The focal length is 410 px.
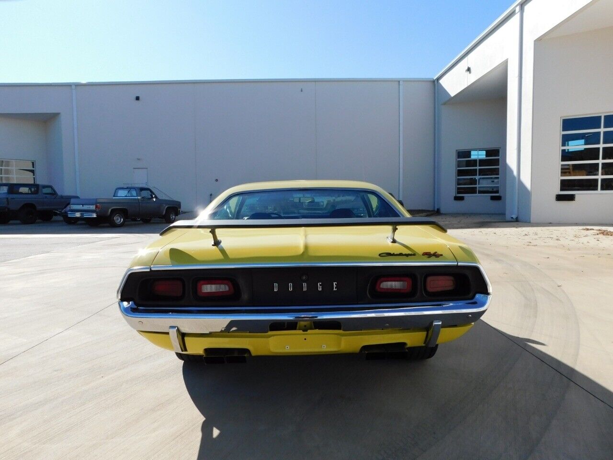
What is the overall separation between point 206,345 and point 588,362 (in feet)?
8.12

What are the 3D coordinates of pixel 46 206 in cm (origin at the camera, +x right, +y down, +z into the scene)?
(-984, -88, 1556)

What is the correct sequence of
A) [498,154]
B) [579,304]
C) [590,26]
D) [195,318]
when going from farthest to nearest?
[498,154], [590,26], [579,304], [195,318]

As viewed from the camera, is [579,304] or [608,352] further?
[579,304]

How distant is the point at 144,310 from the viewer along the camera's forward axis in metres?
2.04

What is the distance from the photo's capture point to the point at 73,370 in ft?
9.09

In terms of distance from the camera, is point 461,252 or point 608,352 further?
point 608,352

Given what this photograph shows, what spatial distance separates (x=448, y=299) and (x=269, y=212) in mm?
1571

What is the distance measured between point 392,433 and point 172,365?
5.16ft

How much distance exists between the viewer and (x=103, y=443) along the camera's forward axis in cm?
196

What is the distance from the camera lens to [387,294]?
207 centimetres

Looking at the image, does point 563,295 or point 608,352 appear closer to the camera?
point 608,352

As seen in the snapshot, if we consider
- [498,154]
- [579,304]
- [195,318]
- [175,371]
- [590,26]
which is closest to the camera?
[195,318]

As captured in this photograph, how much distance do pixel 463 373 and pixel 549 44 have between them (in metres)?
11.1

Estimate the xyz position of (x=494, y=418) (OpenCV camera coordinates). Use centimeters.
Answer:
(97, 97, 212)

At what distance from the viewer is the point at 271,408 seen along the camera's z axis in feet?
7.40

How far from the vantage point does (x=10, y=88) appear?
19.2 metres

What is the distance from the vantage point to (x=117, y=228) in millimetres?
13562

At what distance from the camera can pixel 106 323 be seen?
3.72 m

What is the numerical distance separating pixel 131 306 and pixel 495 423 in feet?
6.32

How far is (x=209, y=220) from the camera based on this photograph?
2.68 meters

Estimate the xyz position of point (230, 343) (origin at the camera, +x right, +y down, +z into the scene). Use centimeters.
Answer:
(-37, 55, 199)

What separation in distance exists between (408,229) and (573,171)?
10.6m
